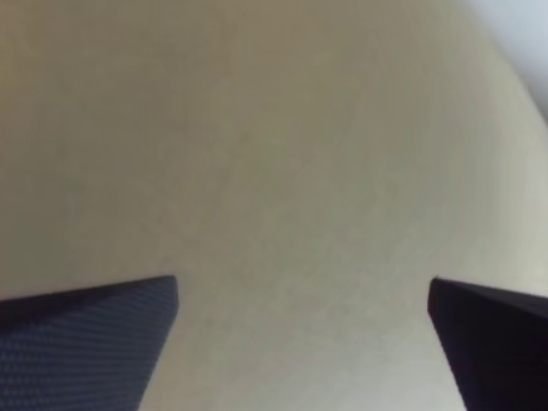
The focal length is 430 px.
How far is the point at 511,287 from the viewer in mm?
466

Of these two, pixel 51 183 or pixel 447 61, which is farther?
pixel 447 61

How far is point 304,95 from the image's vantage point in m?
0.278

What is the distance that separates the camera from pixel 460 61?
1.411 feet

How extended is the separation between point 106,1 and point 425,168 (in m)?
0.287

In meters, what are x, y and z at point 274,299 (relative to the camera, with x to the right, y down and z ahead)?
(0.000, 0.056, 0.250)

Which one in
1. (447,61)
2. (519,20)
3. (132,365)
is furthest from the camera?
(519,20)

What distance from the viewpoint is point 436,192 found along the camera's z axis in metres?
0.368

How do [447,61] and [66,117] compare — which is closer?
[66,117]

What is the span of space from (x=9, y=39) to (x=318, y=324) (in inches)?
9.52

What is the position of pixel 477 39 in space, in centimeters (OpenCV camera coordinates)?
(25.8, -21.0, 47.3)

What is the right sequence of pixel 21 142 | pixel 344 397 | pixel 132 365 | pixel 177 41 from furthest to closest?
pixel 344 397 → pixel 177 41 → pixel 21 142 → pixel 132 365

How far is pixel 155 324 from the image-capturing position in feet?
0.308

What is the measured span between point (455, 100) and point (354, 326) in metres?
0.264

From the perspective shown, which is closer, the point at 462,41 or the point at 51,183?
the point at 51,183

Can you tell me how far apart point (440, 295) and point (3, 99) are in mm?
191

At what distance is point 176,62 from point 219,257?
10.8 cm

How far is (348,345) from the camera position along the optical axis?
28.5 centimetres

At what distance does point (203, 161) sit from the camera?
228 mm

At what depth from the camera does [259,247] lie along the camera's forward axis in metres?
0.247

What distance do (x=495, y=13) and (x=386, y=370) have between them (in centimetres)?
59.3

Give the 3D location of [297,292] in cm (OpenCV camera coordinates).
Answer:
(1.4, 5.3, 26.1)

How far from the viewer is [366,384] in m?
0.294
